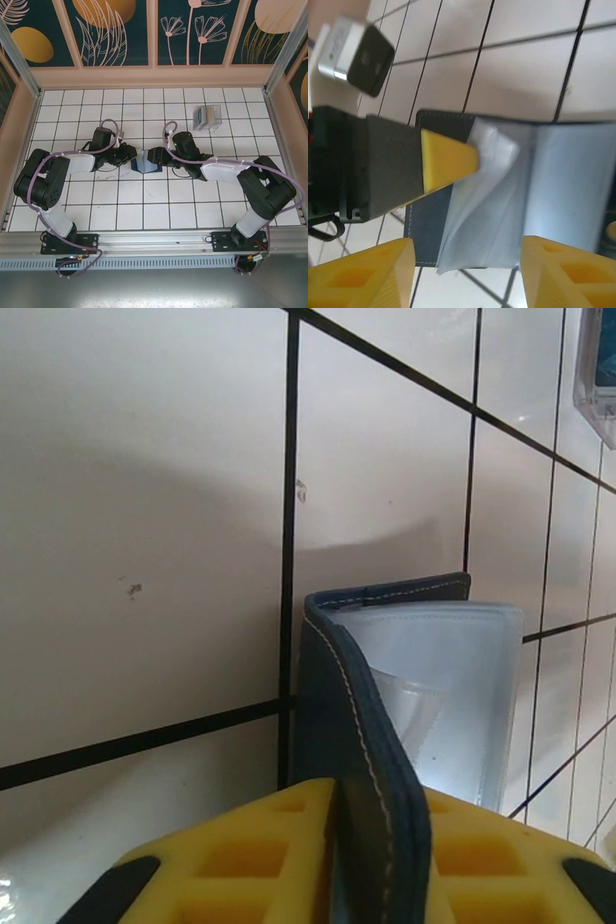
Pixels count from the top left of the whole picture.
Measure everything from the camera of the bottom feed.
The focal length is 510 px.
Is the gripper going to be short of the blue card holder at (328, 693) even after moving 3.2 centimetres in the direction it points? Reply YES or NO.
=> NO
